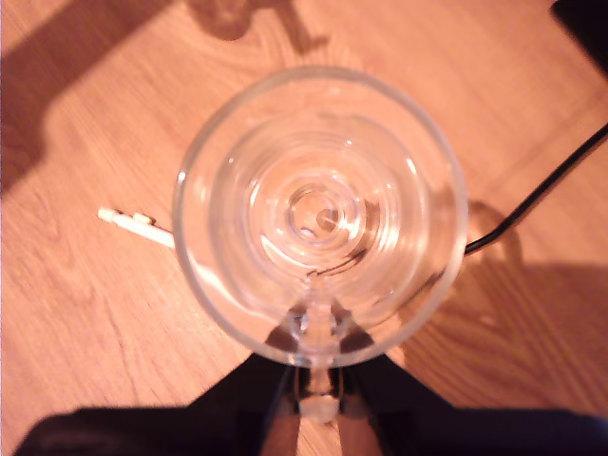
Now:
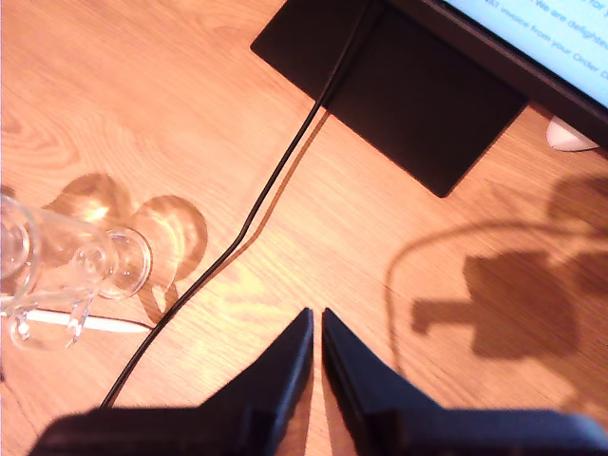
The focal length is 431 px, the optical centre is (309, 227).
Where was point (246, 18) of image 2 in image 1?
out of view
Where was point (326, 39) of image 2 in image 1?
out of view
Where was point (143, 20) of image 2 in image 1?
out of view
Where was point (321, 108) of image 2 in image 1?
out of view
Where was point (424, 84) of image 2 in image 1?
out of view
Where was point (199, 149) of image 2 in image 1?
[446, 108]
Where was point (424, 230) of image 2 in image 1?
out of view
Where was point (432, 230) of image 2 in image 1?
out of view
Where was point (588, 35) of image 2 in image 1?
out of view
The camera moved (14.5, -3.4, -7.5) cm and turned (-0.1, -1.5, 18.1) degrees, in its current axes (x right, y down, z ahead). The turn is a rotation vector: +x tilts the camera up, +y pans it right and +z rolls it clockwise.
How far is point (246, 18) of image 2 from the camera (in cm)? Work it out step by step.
Match in image 1: out of view, so can't triangulate
Depth by eye ≈ 33.8 cm
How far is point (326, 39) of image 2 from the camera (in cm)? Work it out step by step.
Match in image 1: out of view, so can't triangulate
Depth by eye ≈ 31.7 cm
